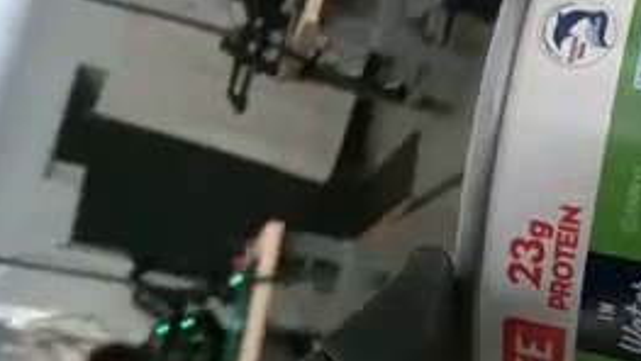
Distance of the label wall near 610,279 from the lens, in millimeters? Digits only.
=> 84
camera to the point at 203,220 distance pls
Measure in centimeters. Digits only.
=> 407.7
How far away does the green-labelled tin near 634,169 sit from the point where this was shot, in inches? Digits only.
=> 3.2
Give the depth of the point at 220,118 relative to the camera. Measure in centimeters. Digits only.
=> 404.8
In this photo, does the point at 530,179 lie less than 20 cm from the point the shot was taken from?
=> yes
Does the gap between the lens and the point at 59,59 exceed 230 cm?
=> yes
